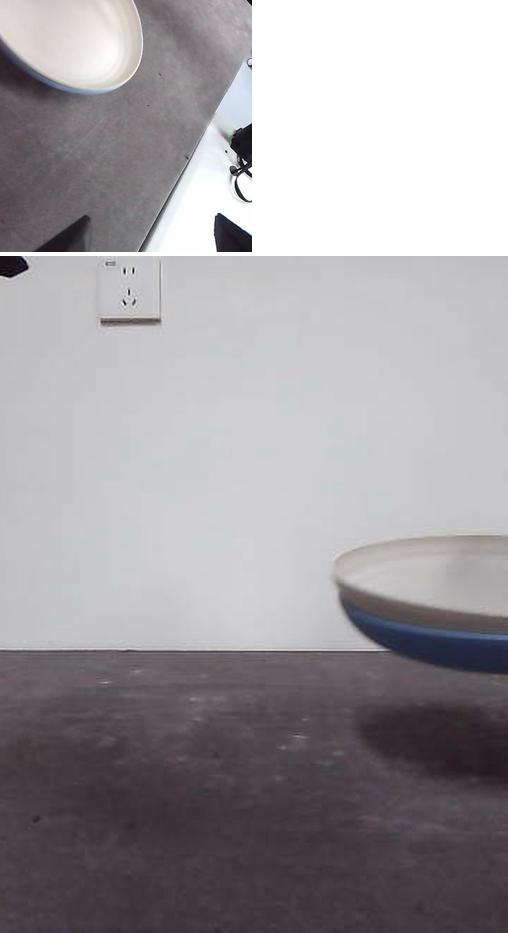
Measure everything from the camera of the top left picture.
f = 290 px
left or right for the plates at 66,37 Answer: left
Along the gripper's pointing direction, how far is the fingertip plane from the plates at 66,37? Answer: 0.325 meters
